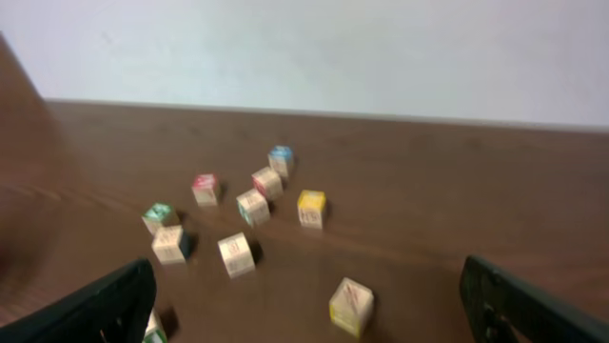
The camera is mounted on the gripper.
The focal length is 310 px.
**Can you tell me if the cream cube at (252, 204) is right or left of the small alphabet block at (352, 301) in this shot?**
left

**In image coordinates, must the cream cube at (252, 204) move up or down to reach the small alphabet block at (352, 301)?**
down

